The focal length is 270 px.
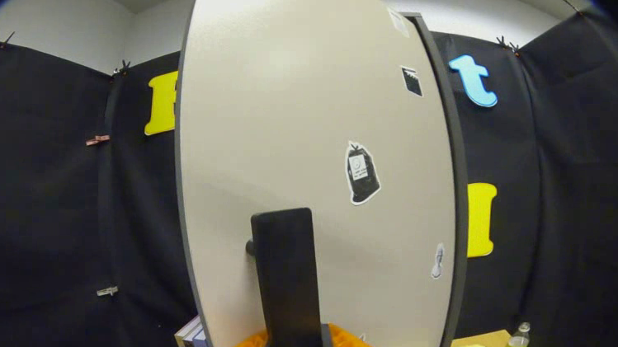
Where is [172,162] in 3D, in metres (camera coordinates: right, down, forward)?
(-0.489, -0.059, 0.887)

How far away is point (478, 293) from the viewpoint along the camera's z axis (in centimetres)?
82.3

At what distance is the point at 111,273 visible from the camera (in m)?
0.749

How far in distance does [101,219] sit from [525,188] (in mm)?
1639

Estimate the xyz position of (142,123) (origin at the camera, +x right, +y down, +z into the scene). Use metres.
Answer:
(-0.658, -0.259, 0.926)

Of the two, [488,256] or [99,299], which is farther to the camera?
[488,256]

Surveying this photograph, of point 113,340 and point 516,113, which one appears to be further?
point 516,113

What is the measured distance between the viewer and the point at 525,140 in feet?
2.715

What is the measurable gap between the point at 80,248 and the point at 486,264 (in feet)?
4.972

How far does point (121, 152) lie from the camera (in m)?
0.879

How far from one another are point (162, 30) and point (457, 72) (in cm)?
134.6

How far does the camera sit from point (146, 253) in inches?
31.67

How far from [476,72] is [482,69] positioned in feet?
0.157

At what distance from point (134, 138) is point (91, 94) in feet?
1.211

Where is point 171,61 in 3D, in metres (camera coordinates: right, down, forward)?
(-0.567, -0.571, 0.951)

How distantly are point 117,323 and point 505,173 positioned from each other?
63.62 inches

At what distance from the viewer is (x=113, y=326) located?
64.2 centimetres

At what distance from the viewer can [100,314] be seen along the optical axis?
61.8cm

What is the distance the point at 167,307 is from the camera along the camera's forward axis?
30.03 inches

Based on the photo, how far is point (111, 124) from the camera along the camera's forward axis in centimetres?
91.2

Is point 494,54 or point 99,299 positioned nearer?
point 99,299
